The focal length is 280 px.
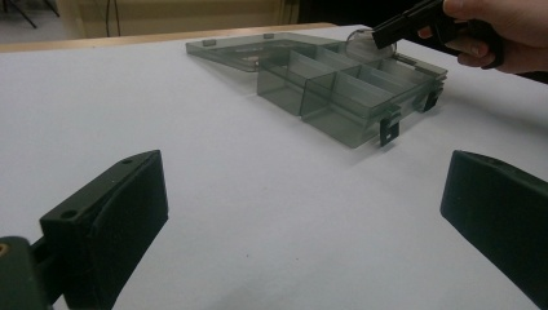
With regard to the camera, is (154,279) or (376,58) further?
(376,58)

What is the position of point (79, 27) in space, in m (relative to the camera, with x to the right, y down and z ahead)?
(-0.893, -0.585, 1.276)

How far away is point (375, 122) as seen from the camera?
23.5 centimetres

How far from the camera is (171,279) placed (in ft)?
0.433

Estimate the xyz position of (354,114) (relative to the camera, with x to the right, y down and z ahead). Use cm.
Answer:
(6.5, -3.3, 22.4)

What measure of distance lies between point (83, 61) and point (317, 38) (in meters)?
0.387

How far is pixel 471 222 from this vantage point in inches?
3.35

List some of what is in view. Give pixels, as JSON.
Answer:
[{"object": "box", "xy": [335, 88]}]

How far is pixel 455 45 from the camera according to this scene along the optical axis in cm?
33.6

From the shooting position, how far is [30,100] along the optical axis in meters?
0.234

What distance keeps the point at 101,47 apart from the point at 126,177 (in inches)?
14.11

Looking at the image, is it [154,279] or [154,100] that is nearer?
[154,279]

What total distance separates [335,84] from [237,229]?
18.1cm

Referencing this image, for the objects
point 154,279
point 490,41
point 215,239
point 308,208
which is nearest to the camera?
point 154,279

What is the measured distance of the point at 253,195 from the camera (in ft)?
0.601

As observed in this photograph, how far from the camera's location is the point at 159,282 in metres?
0.130

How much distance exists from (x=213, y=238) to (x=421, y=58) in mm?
520

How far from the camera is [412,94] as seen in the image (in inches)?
10.48
